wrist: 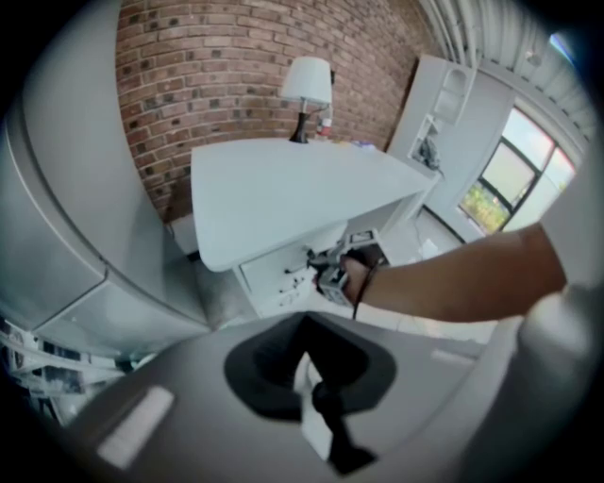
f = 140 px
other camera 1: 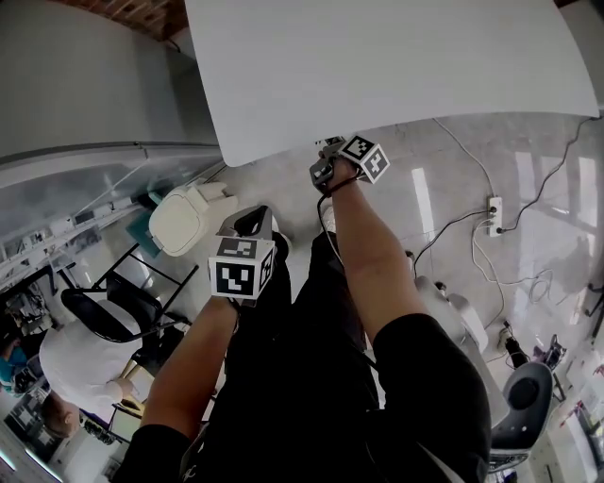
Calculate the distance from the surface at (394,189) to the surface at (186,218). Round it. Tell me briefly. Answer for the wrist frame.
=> About 103 cm apart.
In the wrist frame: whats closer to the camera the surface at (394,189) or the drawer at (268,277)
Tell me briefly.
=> The drawer at (268,277), it seems.
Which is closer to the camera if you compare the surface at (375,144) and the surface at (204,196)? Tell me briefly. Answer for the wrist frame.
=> The surface at (204,196).
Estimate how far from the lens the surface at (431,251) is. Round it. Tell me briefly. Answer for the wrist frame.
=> Approximately 137 cm.
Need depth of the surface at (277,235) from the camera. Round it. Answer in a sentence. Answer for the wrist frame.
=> The depth is 20 cm.
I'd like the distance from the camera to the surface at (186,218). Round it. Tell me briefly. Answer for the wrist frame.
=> Roughly 69 cm.
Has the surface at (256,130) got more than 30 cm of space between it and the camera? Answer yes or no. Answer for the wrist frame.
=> yes
